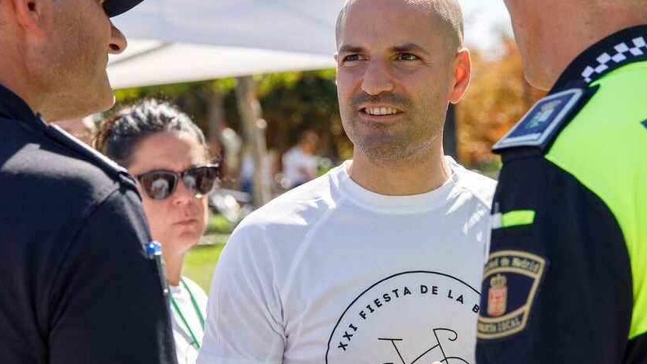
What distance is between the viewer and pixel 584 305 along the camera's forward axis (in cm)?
154

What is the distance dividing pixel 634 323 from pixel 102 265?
2.46 feet

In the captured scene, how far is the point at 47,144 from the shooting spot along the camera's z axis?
1.74 meters

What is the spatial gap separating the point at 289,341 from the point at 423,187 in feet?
1.62

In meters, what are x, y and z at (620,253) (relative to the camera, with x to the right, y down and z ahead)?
(0.41, 0.10, 1.57)

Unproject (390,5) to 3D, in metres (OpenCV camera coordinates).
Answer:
(0.16, -0.43, 2.82)

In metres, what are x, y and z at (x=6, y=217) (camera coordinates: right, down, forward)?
(-0.44, 0.05, 1.63)

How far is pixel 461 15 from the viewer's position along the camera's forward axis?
2.93 meters

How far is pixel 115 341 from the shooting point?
5.34 ft

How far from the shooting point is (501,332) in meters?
1.59

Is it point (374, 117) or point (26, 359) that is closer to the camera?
point (26, 359)

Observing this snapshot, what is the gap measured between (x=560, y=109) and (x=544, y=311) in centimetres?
31

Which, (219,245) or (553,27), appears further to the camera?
(219,245)

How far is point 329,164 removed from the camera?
26127 millimetres

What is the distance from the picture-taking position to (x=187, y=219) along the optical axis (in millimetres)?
3615

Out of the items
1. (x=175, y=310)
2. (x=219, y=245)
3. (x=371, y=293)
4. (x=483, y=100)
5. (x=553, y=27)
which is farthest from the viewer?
(x=483, y=100)

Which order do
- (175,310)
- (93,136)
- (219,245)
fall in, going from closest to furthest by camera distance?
(175,310)
(93,136)
(219,245)

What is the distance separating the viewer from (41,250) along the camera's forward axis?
161 centimetres

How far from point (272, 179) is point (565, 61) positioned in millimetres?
27710

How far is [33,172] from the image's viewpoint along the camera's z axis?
1.66 m

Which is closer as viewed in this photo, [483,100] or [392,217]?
[392,217]

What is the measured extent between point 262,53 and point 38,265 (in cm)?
466

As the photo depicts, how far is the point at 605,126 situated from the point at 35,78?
0.89 meters
